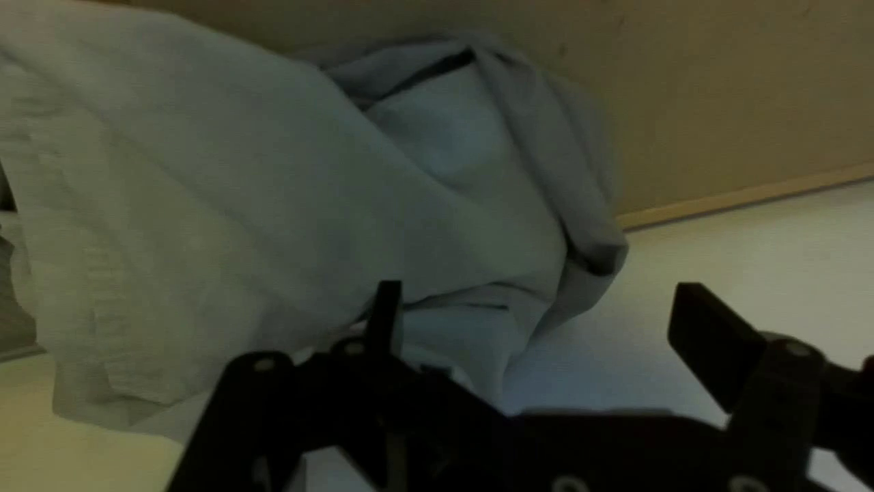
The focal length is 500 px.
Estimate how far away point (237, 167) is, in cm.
23.3
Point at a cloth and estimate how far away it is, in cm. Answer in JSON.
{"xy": [244, 180], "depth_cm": 23.6}
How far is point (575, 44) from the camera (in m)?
0.247
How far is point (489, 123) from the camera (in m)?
0.250
